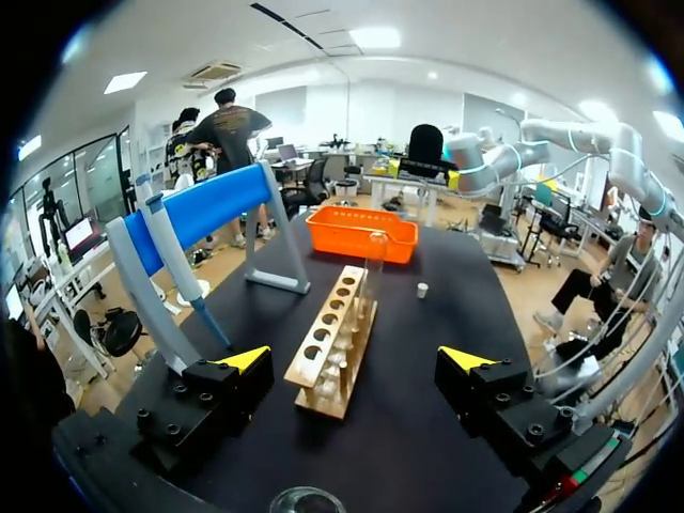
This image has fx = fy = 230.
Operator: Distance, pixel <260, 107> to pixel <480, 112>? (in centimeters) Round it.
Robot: 539 cm.
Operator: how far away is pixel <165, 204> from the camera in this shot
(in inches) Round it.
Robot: 7 in.
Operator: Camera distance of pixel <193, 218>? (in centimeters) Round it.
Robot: 22 cm.
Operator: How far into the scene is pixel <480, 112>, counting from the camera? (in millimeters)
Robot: 3602 mm.
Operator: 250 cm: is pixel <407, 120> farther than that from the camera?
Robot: Yes.
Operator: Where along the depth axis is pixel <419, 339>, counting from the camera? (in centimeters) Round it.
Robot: 38 cm.
